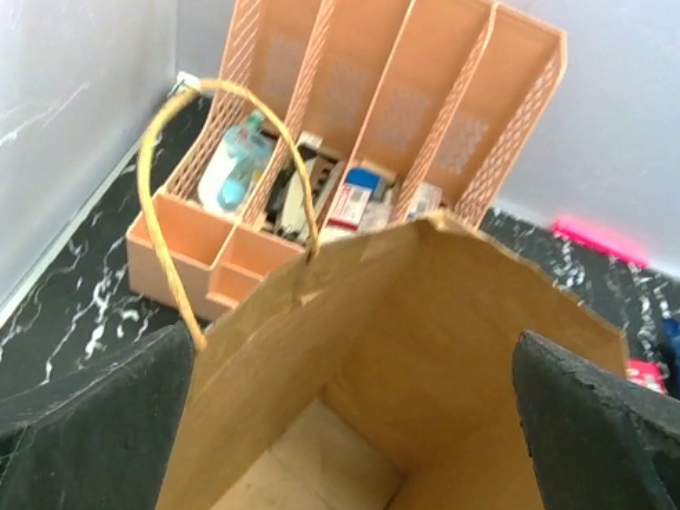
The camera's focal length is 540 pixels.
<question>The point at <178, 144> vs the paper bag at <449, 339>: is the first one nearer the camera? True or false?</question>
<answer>False.</answer>
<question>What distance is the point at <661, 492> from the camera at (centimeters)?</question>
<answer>7.4</answer>
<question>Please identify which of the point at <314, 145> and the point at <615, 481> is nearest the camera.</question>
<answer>point at <615, 481></answer>
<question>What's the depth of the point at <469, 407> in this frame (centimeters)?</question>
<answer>39.0</answer>
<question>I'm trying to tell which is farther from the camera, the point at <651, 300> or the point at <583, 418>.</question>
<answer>point at <651, 300></answer>
